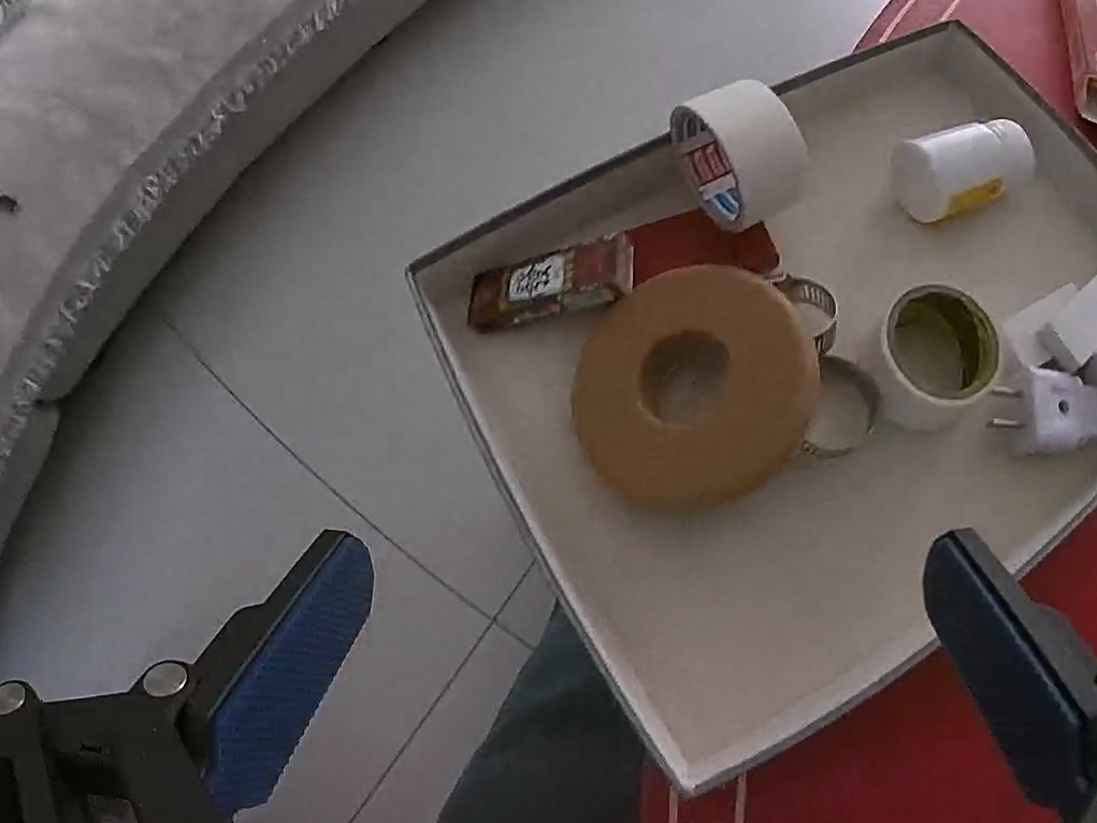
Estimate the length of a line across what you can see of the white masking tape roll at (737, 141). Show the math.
Actual size ≈ 4.8 cm
Edge pixels: (713, 91), (773, 215)
Size in the image = √((773 - 713)² + (215 - 91)²) = 138 px
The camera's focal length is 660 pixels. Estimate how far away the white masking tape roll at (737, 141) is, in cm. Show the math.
Distance from the camera = focal length · actual size / size in the image = 660 · 4.8 / 138 = 23.0 cm
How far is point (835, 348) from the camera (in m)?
0.242
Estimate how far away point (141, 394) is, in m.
0.723
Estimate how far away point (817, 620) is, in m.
0.204
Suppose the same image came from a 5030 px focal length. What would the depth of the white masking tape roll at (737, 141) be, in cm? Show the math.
Distance from the camera = focal length · actual size / size in the image = 5030 · 4.8 / 138 = 175.0 cm
